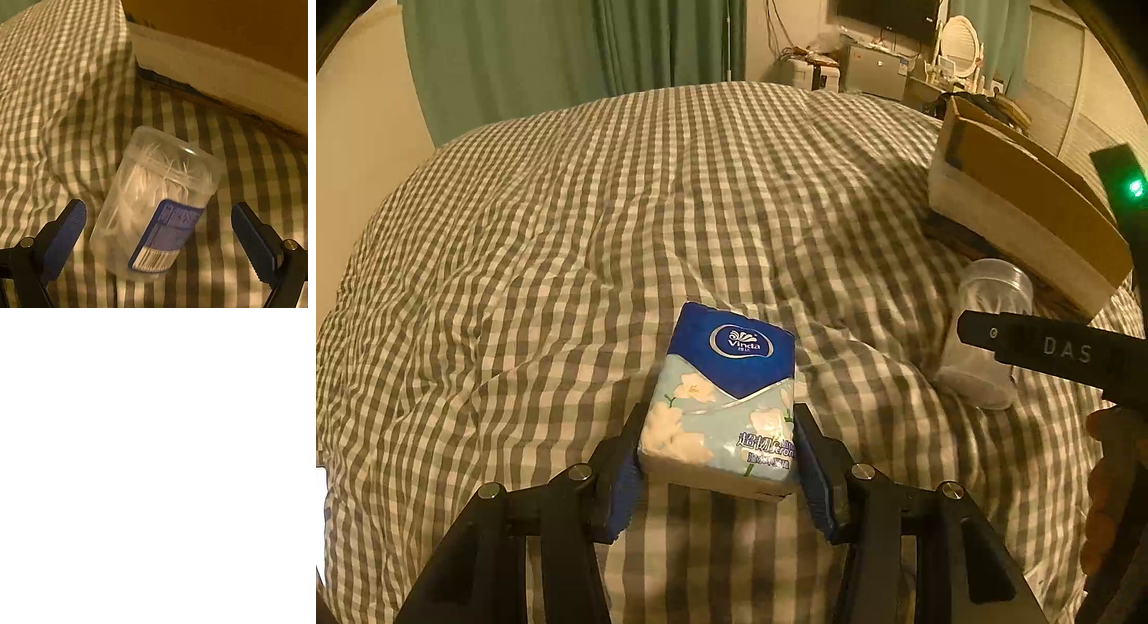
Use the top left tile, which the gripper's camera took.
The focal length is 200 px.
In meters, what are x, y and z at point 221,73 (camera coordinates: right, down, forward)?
(0.041, -0.049, 0.109)

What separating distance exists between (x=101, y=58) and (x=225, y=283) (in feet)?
0.85

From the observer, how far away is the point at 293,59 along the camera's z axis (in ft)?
0.23

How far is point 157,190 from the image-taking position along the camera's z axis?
10.0 centimetres

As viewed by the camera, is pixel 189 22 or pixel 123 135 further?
pixel 123 135

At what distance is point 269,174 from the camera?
125 millimetres

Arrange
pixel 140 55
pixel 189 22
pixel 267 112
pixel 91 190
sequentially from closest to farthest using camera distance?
pixel 189 22, pixel 267 112, pixel 140 55, pixel 91 190

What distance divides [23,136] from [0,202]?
89 millimetres

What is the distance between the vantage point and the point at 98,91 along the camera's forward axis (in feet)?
0.64

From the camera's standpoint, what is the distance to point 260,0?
2.26 inches

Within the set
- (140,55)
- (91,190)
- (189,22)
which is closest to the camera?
(189,22)

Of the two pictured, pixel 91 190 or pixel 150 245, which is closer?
pixel 150 245

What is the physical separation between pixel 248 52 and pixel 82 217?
0.13 meters

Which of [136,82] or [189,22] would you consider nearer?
[189,22]

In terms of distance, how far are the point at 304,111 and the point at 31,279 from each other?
0.516ft

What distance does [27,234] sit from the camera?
0.475 feet

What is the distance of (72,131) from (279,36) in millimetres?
188

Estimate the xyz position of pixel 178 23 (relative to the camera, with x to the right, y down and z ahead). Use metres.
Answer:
(0.013, -0.074, 0.094)

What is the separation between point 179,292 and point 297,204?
10.9 cm

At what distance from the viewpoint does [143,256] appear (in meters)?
0.10

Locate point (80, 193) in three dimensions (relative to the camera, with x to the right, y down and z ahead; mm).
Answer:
(-66, 36, 165)

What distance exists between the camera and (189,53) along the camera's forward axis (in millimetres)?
109

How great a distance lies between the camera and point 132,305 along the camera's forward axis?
12.0 centimetres
